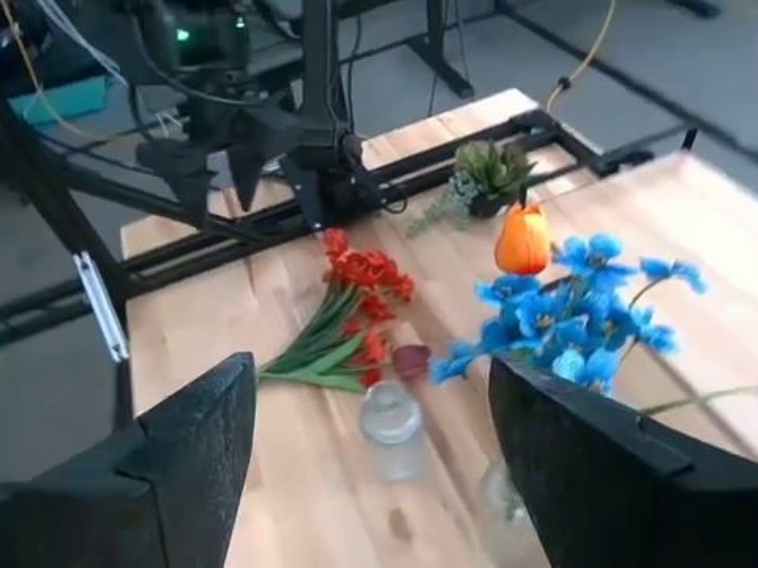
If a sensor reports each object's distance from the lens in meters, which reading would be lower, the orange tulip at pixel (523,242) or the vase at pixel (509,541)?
The orange tulip
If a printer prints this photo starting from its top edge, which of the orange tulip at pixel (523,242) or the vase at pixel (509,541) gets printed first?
The orange tulip
